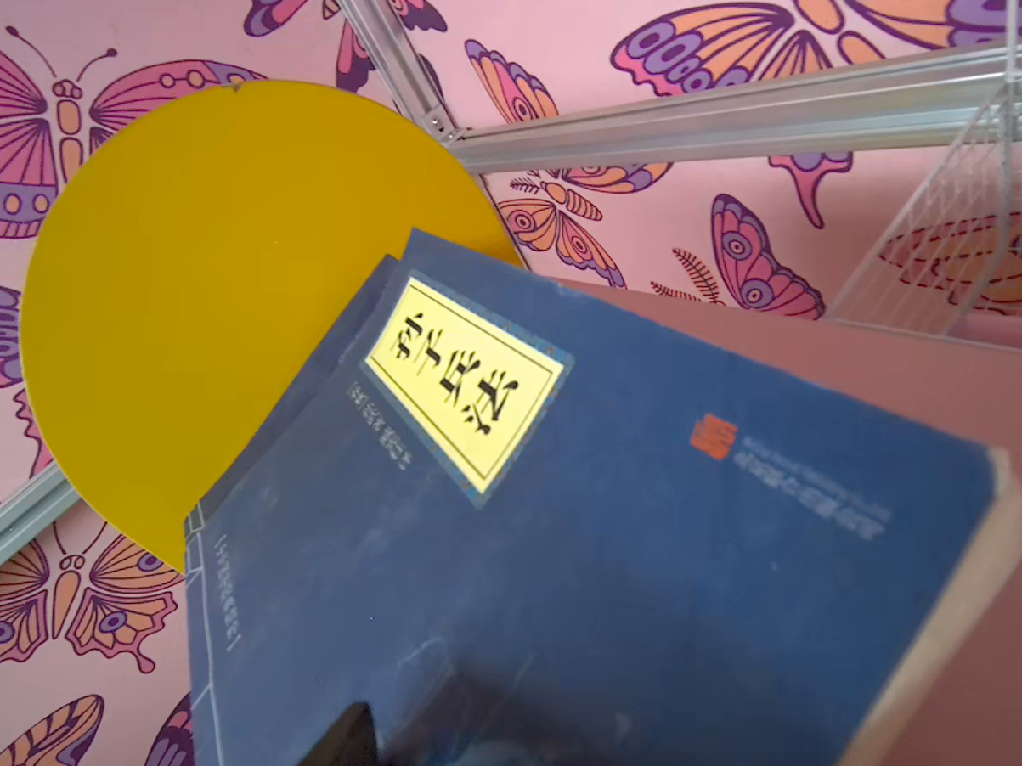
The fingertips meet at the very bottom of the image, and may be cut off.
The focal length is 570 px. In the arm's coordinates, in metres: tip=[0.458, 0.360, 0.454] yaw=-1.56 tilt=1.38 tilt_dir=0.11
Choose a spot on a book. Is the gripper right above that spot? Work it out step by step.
Book: at (640, 572)
Where the gripper would land: (565, 733)
Gap right in the picture: about 0.021 m
Gap up in the picture: about 0.010 m
Picture right, in the arm's axes = (cos(yaw), sin(yaw)) = (cos(-1.56), sin(-1.56)) = (0.011, -1.000)
Picture up, in the arm's axes = (-sin(yaw), cos(yaw)) = (1.000, 0.011)
Move = gap right * picture right + gap up * picture up = 0.021 * (0.011, -1.000) + 0.010 * (1.000, 0.011) = (0.010, -0.021) m
New position = tip + move = (0.458, 0.360) + (0.010, -0.021) = (0.468, 0.339) m
Length of the move = sqrt(0.010^2 + (-0.021)^2) = 0.023 m
Lined up (within 0.02 m)? 0.023 >= 0.02, so no
